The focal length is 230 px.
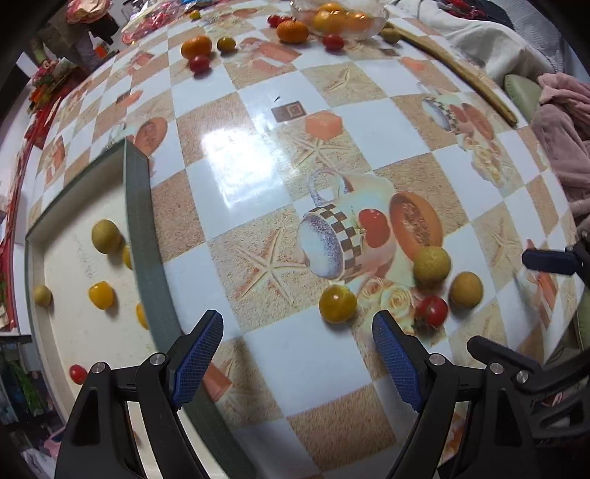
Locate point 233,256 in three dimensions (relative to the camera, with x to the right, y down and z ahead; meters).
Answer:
(-0.041, 0.003, 0.143)

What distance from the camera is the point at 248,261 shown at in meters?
0.143

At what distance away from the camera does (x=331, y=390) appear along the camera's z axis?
0.419 feet

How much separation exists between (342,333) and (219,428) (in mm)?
108

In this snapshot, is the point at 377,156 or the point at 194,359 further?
the point at 377,156

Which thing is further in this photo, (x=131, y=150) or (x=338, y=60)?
(x=338, y=60)

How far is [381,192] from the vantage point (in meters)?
0.148

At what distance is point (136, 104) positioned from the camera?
177 mm

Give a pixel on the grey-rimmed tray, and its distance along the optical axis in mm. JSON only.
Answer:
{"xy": [142, 236], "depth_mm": 127}

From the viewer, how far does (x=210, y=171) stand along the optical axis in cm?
15.4

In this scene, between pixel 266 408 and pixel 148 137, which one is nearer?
pixel 266 408

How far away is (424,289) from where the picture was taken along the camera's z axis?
0.137m

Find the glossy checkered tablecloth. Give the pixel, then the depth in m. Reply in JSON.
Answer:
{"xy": [258, 155], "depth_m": 0.155}

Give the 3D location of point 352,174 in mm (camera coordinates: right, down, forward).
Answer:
(39, -54, 151)

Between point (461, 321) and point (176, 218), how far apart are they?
0.739ft

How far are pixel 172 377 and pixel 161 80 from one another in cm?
30.6

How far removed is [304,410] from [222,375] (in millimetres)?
60

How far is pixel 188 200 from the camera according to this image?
15.1 centimetres

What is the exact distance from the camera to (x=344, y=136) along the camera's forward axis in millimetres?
156
